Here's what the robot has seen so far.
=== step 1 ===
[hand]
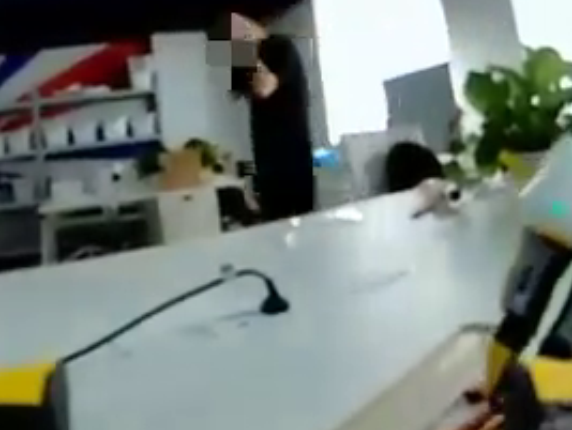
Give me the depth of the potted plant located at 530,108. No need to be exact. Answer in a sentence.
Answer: In this image, the depth of the potted plant located at 530,108 is roughly 33 inches.
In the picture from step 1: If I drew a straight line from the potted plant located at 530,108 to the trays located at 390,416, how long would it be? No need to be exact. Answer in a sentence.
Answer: The distance separating the potted plant located at 530,108 and the trays located at 390,416 is roughly 31 inches.
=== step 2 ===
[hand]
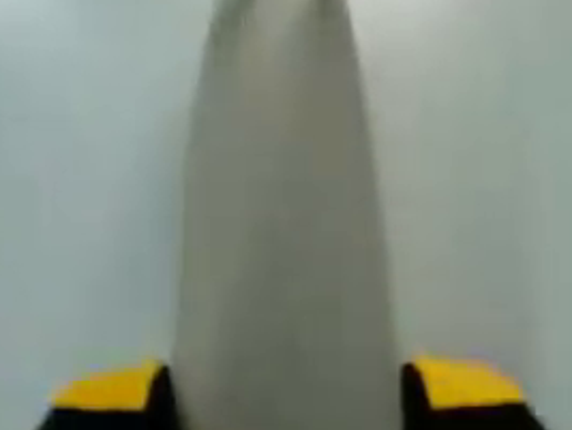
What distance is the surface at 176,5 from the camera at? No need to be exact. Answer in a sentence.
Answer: In camera coordinates, the surface at 176,5 has a depth of 8 inches.
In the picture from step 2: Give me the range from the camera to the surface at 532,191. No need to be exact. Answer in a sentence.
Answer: The camera is separated from the surface at 532,191 by 6 inches.
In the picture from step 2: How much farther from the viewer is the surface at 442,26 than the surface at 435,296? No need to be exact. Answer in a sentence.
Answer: The depth gap between the surface at 435,296 and the farther surface at 442,26 is 2 inches.
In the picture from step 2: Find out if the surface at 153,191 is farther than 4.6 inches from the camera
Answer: Yes.
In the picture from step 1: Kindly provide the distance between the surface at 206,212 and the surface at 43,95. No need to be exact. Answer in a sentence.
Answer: Going straight from the surface at 206,212 to the surface at 43,95 covers 114 inches.
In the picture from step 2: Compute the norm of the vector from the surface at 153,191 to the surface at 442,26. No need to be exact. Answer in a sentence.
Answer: The surface at 442,26 lies at a distance from the surface at 153,191 of about 6 inches.
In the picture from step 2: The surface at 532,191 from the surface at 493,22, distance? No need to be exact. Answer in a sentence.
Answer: The estimated distance from the surface at 493,22 to the surface at 532,191 is 4 inches.
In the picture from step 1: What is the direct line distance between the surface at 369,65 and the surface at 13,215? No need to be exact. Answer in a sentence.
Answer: The distance from the surface at 369,65 to the surface at 13,215 is 157 inches.
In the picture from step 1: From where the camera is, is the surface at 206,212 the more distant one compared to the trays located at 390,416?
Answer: Yes.
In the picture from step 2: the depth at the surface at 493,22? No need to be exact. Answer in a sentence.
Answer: The camera is separated from the surface at 493,22 by 7 inches.
